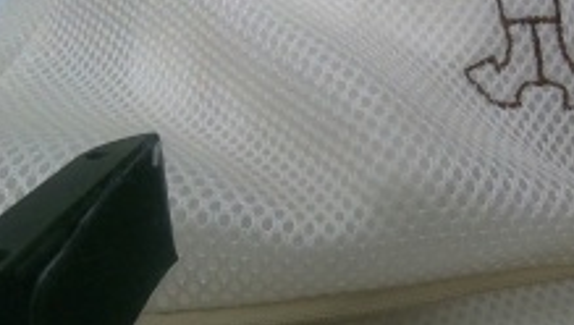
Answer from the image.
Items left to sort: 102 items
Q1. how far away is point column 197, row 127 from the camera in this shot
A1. 17.3cm

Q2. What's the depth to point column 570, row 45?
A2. 16.5cm

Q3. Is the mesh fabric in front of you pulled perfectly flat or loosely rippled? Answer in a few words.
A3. Loosely rippled

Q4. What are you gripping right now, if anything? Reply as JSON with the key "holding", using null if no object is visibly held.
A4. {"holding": null}

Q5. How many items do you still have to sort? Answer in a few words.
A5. 102 items

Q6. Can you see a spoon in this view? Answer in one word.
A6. No

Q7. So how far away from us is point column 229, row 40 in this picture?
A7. 17.3cm

